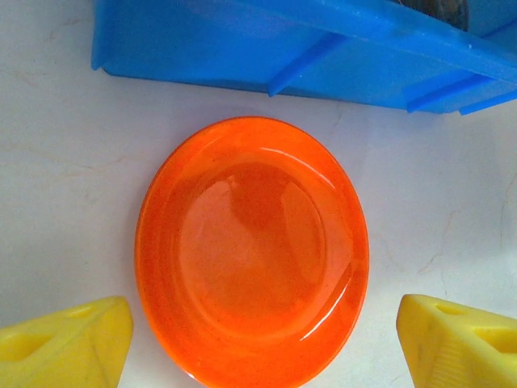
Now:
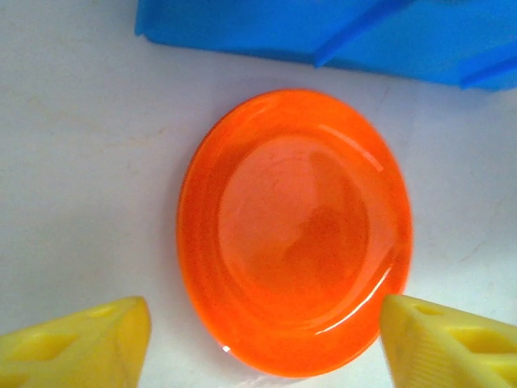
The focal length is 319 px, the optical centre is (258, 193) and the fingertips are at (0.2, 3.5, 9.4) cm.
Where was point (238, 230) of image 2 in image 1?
[198, 253]
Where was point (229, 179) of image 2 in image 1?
[188, 205]
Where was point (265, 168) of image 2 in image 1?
[223, 193]
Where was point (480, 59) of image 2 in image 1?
[420, 86]
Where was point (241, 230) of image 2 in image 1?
[202, 253]
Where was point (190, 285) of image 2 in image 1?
[149, 310]
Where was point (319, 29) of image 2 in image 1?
[270, 62]
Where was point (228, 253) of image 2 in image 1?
[188, 275]
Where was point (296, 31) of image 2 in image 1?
[248, 63]
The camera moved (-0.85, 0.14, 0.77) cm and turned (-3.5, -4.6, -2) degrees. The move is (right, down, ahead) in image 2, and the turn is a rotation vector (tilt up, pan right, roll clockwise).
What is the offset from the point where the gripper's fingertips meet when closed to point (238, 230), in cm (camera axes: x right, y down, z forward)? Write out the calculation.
Same point in image 1: (198, 253)
Lens distortion: small
With the camera's turn undone = (198, 253) rotated by (3.5, 4.6, 2) degrees = (223, 231)
Parallax in x = 223 − 238 = -15 px
Pixels from centre = 223 − 258 = -35 px
Depth = (focal length × move right − pixels from centre × move ahead) ÷ parallax = (319 × (-0.85) − (-35) × 0.77) ÷ (-15) = (-271.15 − (-26.95)) ÷ (-15) = -244.2 ÷ (-15) = 16.3 cm
Right of the camera = (x − centre x) × depth ÷ focal length = (238 − 258) × 16.3 ÷ 319 = -1.0 cm
Down from the camera = (y − centre y) × depth ÷ focal length = (230 − 193) × 16.3 ÷ 319 = 1.9 cm
Offset = (right, down, depth) − fingertips = (-1.0, 1.9, 16.3) − (0.2, 3.5, 9.4) = (-1.2, -1.6, 6.9) cm
If I closed now, would that point be between the fingertips? no
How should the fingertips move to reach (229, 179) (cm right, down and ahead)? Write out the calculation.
Same point in image 1: (188, 205)
Lens distortion: small
With the camera's turn undone = (188, 205) rotated by (3.5, 4.6, 2) degrees = (214, 183)
Parallax in x = 214 − 229 = -15 px
Pixels from centre = 214 − 258 = -44 px
Depth = (focal length × move right − pixels from centre × move ahead) ÷ parallax = (319 × (-0.85) − (-44) × 0.77) ÷ (-15) = (-271.15 − (-33.88)) ÷ (-15) = -237.27 ÷ (-15) = 15.8 cm
Right of the camera = (x − centre x) × depth ÷ focal length = (229 − 258) × 15.8 ÷ 319 = -1.4 cm
Down from the camera = (y − centre y) × depth ÷ focal length = (179 − 193) × 15.8 ÷ 319 = -0.7 cm
Offset = (right, down, depth) − fingertips = (-1.4, -0.7, 15.8) − (0.2, 3.5, 9.4) = (-1.6, -4.2, 6.4) cm
If I closed now, would that point be between the fingertips? no
